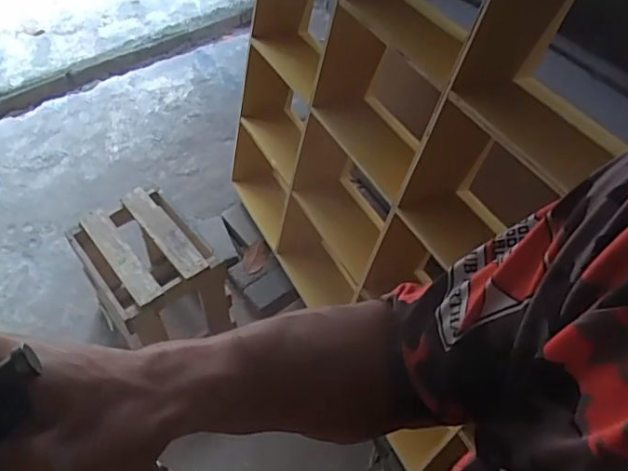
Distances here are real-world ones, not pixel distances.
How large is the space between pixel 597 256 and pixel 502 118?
88.4cm

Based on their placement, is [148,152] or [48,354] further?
[148,152]

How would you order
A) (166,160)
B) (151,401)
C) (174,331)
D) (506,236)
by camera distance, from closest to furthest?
(151,401)
(506,236)
(174,331)
(166,160)

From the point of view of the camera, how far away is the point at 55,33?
7.983 feet

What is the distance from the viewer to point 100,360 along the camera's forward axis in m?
0.226

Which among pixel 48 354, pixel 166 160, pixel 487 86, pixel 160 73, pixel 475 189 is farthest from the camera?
pixel 160 73

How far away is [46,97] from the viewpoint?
2.335 m

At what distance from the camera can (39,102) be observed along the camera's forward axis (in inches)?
90.79

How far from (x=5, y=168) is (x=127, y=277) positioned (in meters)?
1.044

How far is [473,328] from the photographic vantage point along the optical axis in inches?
13.37

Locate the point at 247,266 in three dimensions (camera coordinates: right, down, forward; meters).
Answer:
(-0.236, 0.108, 1.865)

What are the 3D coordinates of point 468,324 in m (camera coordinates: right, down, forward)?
(0.089, 0.053, 0.341)

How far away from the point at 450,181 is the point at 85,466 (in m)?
1.117

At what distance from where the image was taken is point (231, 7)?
99.15 inches

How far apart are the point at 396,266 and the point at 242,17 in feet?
6.079

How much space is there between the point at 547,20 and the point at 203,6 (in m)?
1.898

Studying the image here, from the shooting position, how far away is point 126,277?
1.389m

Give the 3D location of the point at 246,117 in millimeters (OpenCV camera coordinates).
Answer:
(-234, -401, 1824)

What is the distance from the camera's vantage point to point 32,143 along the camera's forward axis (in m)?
2.078

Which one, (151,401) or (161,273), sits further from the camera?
(161,273)

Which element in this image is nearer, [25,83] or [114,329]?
[114,329]

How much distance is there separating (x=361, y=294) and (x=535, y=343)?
1.120 m

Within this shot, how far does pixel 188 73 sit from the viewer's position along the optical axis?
2281 millimetres
